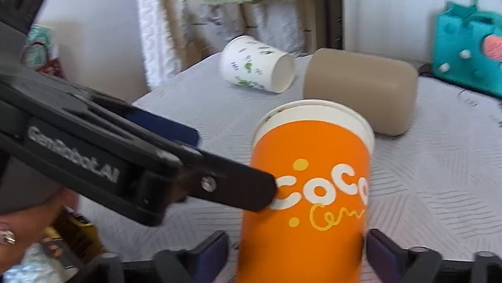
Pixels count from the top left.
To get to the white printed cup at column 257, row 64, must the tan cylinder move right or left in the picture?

left

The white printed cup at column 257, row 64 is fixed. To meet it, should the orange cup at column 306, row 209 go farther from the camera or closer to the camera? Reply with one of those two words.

farther

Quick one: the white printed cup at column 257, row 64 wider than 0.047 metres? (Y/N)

Y

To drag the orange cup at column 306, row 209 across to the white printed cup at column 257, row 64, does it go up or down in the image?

up

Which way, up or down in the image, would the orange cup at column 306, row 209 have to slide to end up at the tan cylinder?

up

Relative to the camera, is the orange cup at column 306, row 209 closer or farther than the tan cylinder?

closer

